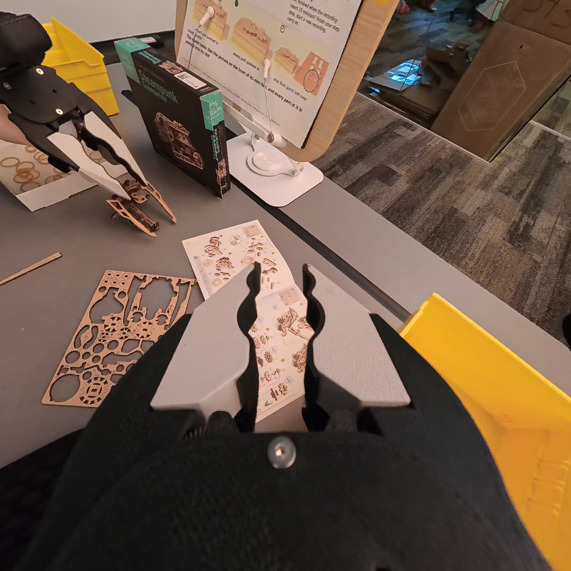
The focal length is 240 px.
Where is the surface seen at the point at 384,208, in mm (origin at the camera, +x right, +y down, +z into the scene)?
(661, -513, 1592)

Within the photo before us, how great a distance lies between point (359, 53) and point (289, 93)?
9.5 cm

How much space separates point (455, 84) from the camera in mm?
2217

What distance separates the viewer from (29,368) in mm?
291

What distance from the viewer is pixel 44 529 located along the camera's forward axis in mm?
44

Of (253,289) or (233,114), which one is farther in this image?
(233,114)

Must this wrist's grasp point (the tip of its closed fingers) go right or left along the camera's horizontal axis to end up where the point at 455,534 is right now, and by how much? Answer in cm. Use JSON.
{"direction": "right", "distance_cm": 3.0}

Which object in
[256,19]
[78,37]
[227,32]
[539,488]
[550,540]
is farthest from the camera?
[78,37]

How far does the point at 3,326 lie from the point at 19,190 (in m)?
0.26

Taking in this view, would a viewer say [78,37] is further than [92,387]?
Yes

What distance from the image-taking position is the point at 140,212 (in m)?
0.39

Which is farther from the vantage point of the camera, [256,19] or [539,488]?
[256,19]

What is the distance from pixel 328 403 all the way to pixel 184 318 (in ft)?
0.20

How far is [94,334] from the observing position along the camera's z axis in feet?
1.05

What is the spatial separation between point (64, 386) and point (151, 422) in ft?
1.10

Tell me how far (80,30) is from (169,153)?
9.338 feet

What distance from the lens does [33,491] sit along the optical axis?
228 millimetres

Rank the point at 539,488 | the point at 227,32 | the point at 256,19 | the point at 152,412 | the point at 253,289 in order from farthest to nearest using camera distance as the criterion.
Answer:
the point at 227,32
the point at 256,19
the point at 539,488
the point at 253,289
the point at 152,412

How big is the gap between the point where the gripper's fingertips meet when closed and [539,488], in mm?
360

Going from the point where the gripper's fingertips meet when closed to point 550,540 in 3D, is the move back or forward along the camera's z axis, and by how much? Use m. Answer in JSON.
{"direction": "forward", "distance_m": 0.062}

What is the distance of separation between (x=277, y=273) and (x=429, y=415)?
337 mm

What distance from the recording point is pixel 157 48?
2.23m

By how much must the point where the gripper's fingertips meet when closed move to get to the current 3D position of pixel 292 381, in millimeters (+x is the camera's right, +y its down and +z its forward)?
(11, 143, 171)

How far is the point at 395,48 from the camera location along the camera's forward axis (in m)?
3.08

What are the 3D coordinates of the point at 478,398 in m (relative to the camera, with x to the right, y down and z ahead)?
(0.269, 0.158, 0.334)

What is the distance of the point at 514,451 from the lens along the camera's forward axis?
294mm

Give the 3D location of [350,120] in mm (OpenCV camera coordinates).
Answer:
(568, -1450, 2102)
